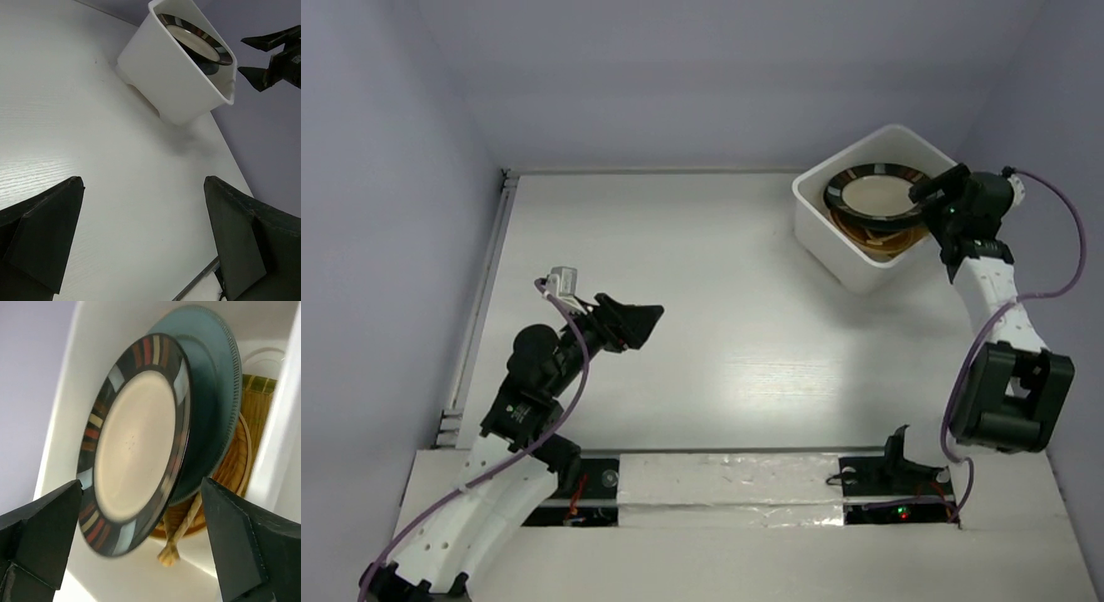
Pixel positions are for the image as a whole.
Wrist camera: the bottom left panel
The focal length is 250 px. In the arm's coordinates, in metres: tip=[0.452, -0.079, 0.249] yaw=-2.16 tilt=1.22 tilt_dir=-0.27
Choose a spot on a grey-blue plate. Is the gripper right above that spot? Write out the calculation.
Grey-blue plate: at (214, 396)
Where the gripper would land: (173, 488)
Offset right in the image: about 0.017 m
Offset up in the image: about 0.080 m
Image right, in the arm's axes = (cos(yaw), sin(yaw)) = (cos(-2.16), sin(-2.16)) = (-0.556, -0.831)
Image up, in the arm's axes = (-sin(yaw), cos(yaw)) = (0.831, -0.556)
Move = offset right * image right + offset up * image up = 0.017 * (-0.556, -0.831) + 0.080 * (0.831, -0.556) = (0.057, -0.059) m
Goal = tip + move = (0.452, -0.079) + (0.057, -0.059) = (0.509, -0.138) m
Distance to move = sqrt(0.057^2 + (-0.059)^2) = 0.082 m
Lined up (within 0.02 m)? 0.082 >= 0.02, so no
